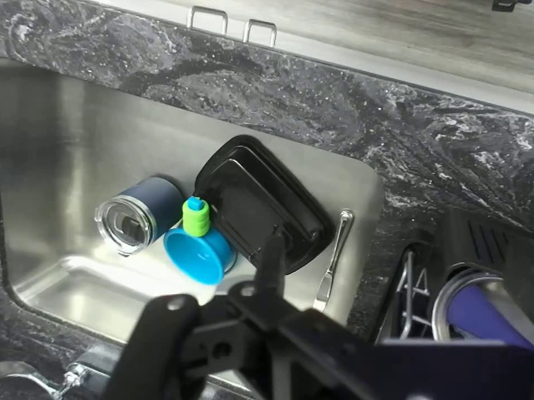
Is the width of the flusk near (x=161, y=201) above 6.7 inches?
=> nope
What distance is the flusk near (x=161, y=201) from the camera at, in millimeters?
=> approx. 609 millimeters
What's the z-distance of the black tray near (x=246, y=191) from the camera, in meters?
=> approx. 0.571 meters
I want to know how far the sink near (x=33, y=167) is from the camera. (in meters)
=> approx. 0.640 meters
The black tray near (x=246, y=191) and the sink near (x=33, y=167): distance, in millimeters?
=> approx. 356 millimeters
